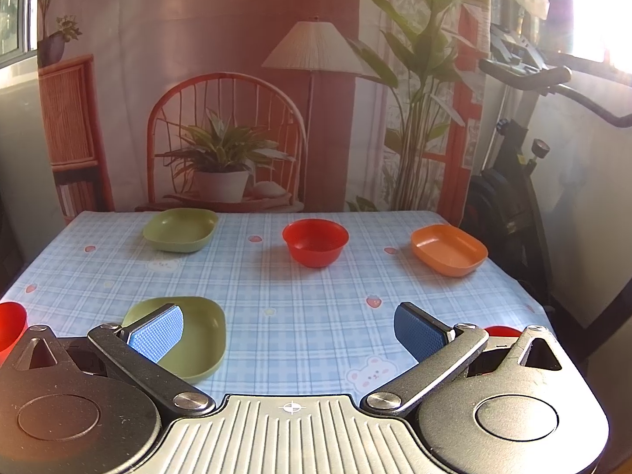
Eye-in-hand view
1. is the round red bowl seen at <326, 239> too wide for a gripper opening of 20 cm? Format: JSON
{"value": false}
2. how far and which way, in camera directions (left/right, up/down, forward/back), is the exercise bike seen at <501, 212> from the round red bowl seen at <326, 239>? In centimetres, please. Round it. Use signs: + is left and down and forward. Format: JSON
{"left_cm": -60, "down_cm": -7, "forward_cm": 24}
